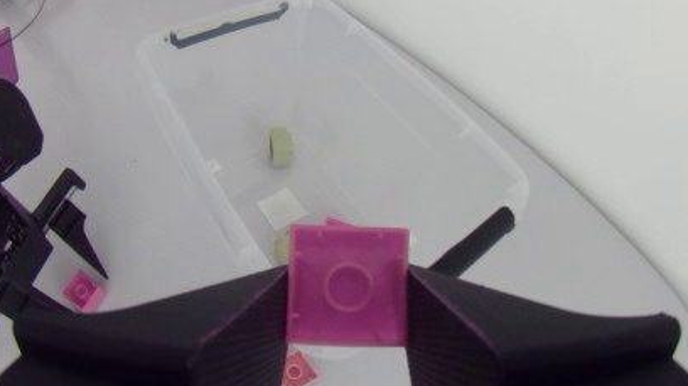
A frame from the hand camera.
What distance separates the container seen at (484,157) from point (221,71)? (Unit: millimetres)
About 252 millimetres.
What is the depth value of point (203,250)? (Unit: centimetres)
About 36.8 centimetres.
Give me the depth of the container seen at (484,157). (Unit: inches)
About 10.5 inches.
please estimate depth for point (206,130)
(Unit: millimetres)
About 386 millimetres.
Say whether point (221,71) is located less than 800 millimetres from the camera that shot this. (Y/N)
Y.
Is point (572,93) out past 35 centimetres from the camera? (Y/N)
Y.
